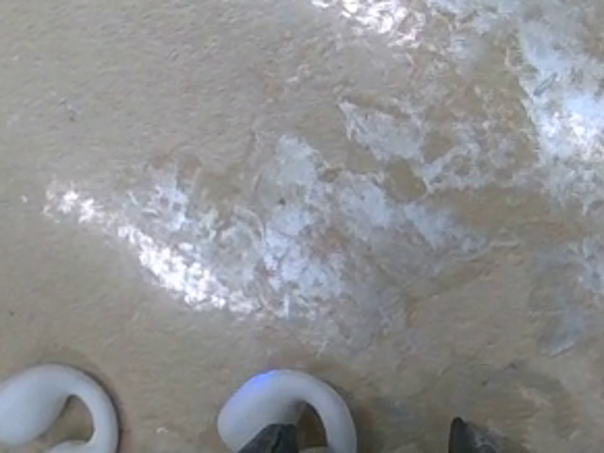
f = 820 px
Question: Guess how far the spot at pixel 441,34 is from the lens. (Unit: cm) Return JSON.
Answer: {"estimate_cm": 15.1}

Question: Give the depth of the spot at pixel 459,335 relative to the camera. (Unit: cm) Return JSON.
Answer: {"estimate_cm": 14.9}

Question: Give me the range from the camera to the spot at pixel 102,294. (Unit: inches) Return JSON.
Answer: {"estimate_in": 6.7}

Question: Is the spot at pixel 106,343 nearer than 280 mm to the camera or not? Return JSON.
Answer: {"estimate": true}

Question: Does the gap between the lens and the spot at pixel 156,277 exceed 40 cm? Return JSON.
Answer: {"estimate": false}

